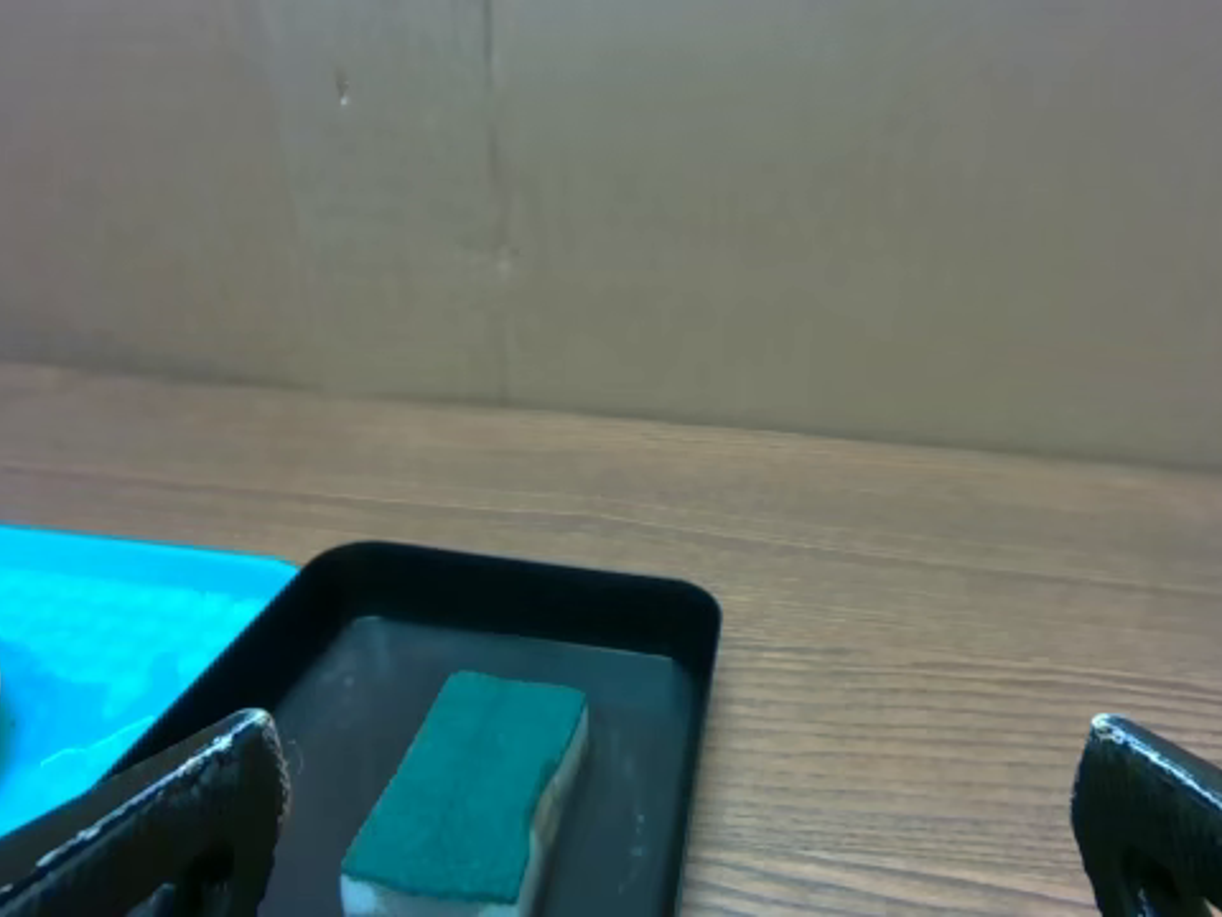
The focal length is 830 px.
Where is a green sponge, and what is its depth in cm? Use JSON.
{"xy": [454, 841], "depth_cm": 25.5}
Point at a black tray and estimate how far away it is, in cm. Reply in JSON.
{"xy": [395, 615], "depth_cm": 39.4}
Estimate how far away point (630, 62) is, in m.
0.509
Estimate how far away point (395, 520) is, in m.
0.482
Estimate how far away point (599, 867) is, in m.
0.284
